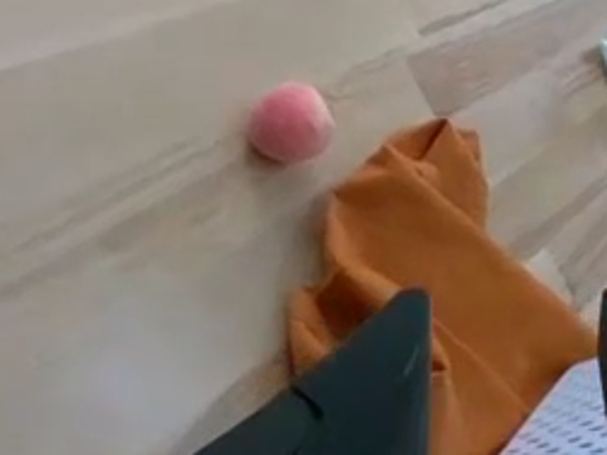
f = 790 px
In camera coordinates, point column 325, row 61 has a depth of 37.0 cm.
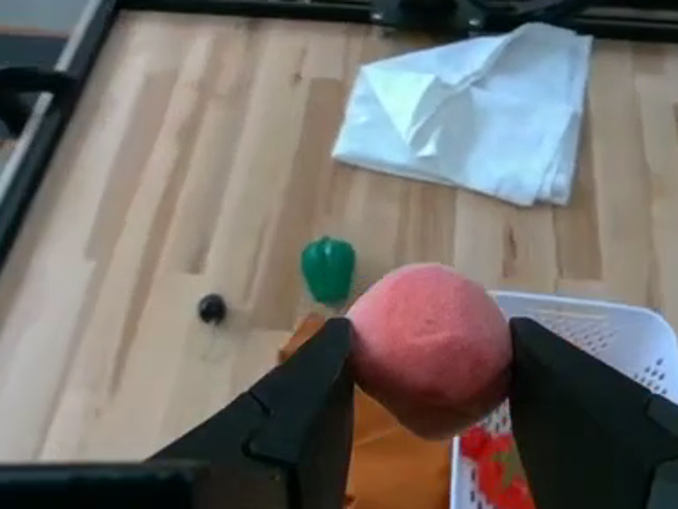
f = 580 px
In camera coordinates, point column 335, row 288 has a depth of 49.1 cm.
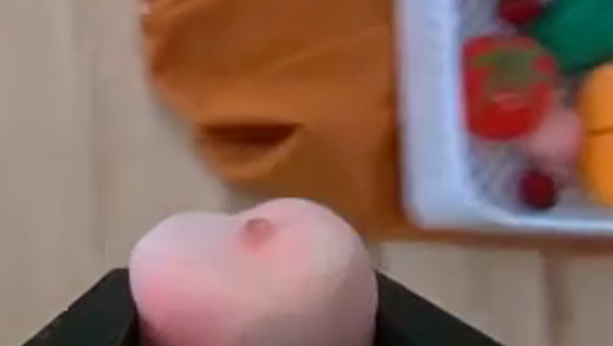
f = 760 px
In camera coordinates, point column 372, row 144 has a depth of 41.8 cm.
